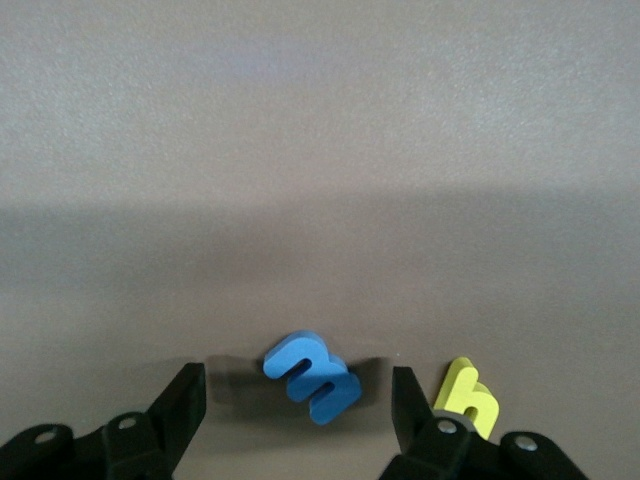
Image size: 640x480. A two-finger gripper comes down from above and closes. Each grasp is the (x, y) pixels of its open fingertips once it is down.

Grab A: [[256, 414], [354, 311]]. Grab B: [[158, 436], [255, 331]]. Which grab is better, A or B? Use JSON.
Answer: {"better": "A", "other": "misses"}

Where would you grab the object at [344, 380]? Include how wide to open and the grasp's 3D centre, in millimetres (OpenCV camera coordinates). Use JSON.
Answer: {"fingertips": [[269, 408], [356, 334]], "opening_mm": 47, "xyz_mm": [-4, 51, 155]}

